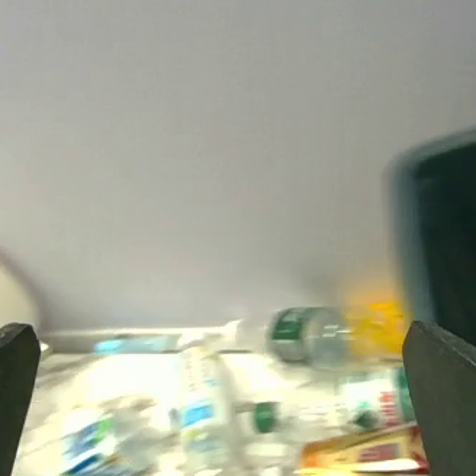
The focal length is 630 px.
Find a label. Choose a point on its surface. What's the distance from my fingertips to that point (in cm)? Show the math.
Where the fingertips would meet: pixel (216, 333), depth ≈ 14.9 cm
Label: pixel (375, 395), depth ≈ 59.0 cm
Forward = object depth − fingertip depth = 59.0 − 14.9 = 44.1 cm
Right of the fingertips ≈ 12.8 cm
Down from the fingertips ≈ 11.3 cm
Total distance = √(forward² + right² + down²) = √(44.1² + 12.8² + 11.3²) = 47.3 cm
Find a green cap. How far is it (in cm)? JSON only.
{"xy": [264, 409], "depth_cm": 65.7}
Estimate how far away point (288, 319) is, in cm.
67.1
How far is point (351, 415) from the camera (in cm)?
59.5
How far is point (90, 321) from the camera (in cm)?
88.2
